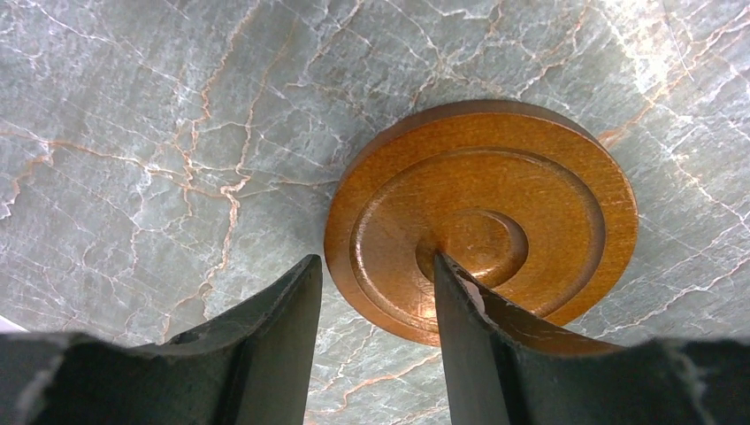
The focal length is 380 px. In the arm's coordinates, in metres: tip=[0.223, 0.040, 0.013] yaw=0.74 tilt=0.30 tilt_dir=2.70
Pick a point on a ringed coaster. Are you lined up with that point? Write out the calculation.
Ringed coaster: at (485, 183)
Going straight down, the gripper lands at: (375, 261)
Gap right in the picture: about 0.037 m
Gap up in the picture: about 0.037 m
Picture right, in the arm's axes = (cos(yaw), sin(yaw)) = (cos(0.74), sin(0.74)) = (0.738, 0.674)
Picture up, in the arm's axes = (-sin(yaw), cos(yaw)) = (-0.674, 0.738)
Move = gap right * picture right + gap up * picture up = 0.037 * (0.738, 0.674) + 0.037 * (-0.674, 0.738) = (0.002, 0.052) m
Goal = tip + move = (0.223, 0.040) + (0.002, 0.052) = (0.225, 0.092) m
Length of the move = sqrt(0.002^2 + 0.052^2) = 0.052 m
Lined up (within 0.02 m)? 0.052 >= 0.02, so no
